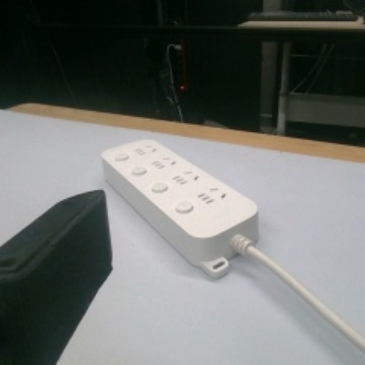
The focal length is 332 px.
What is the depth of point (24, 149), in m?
0.46
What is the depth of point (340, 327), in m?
0.19
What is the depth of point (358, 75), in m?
1.97
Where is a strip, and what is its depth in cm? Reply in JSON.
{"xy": [178, 200], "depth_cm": 28.9}
